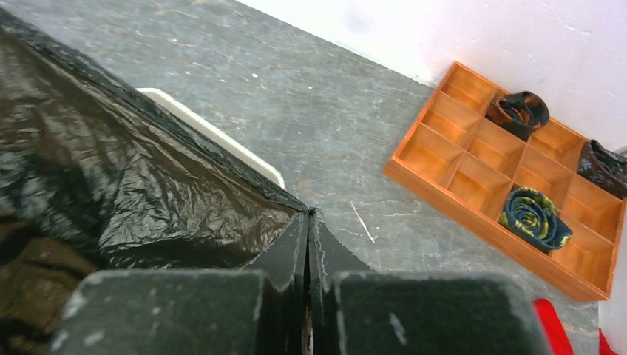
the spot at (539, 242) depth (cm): 42.7
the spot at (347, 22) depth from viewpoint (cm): 59.7
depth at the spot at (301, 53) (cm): 59.0
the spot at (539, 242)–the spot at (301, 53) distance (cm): 48.3
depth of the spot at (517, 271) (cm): 47.3
